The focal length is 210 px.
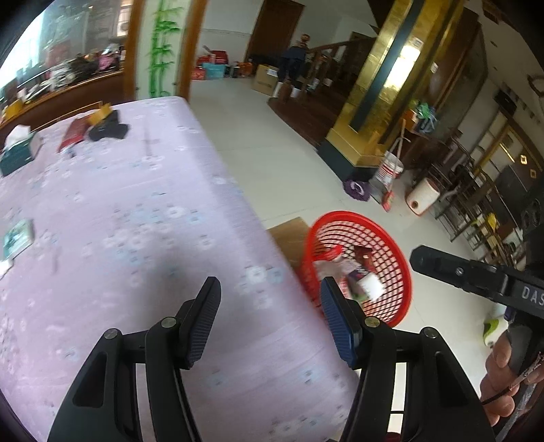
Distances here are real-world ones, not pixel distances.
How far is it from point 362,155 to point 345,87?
1632 mm

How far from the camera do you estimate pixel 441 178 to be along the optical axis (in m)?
2.139

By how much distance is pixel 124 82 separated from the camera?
539 millimetres

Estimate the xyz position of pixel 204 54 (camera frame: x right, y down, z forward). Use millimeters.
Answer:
(-1272, -3203, 2911)

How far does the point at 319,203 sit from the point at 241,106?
181.2 centimetres

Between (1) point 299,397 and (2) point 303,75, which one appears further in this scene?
(2) point 303,75

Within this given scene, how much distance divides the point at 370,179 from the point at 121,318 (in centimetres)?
227.8

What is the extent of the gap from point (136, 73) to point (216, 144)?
3.912 ft

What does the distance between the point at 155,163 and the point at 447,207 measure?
130.17 inches

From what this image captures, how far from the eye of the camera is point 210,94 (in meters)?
2.573

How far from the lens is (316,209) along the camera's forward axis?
1548 mm

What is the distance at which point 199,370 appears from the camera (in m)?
0.170

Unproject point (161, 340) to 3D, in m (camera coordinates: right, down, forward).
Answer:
(-0.042, 0.045, 0.062)

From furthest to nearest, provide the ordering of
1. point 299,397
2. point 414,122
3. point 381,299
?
point 414,122 > point 381,299 > point 299,397

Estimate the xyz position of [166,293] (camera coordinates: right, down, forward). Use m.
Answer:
(-0.124, 0.084, 0.214)

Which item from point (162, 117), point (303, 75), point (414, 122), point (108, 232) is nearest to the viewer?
point (108, 232)

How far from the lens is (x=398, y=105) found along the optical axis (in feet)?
4.352

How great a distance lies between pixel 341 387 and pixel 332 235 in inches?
10.08

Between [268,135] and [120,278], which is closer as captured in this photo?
[120,278]

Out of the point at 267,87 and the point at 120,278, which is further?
the point at 267,87

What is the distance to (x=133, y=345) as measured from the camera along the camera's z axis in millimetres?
59

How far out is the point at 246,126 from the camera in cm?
211.4

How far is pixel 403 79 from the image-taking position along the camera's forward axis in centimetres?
109.7
